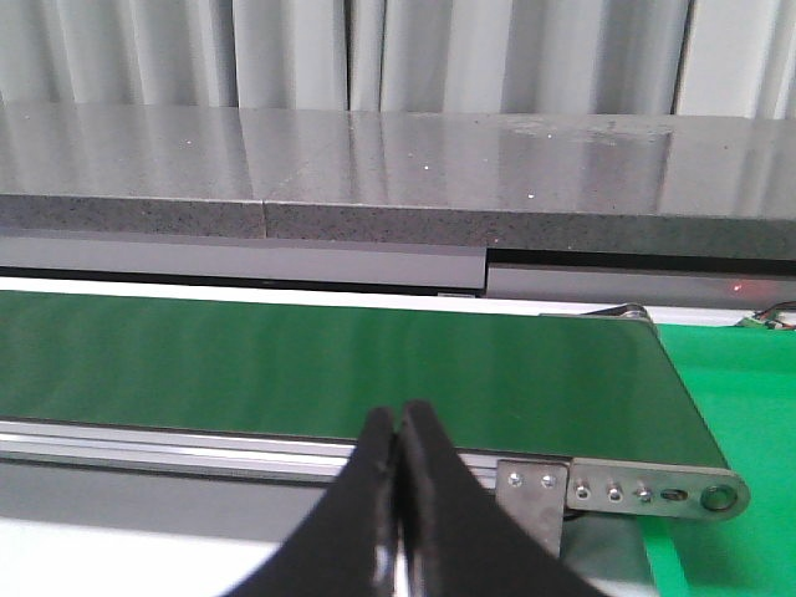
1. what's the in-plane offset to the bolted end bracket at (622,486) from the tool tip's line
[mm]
right by 104; down by 121
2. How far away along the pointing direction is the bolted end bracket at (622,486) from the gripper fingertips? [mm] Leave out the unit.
142
